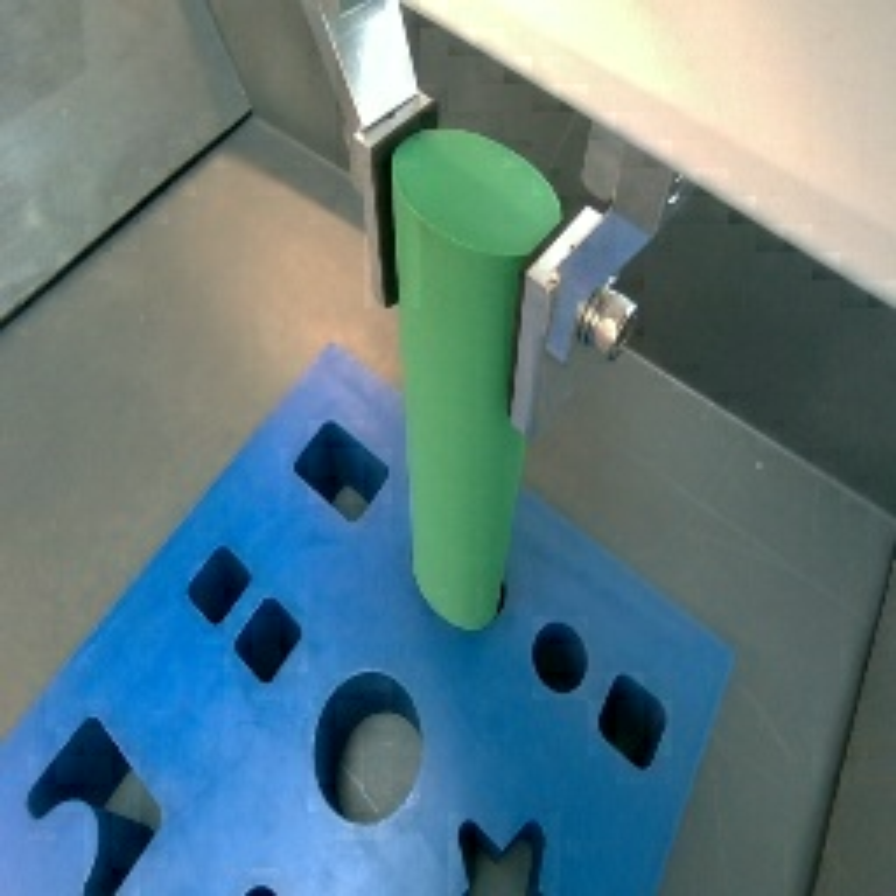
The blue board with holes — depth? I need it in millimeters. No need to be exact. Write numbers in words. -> two hundred nineteen millimetres
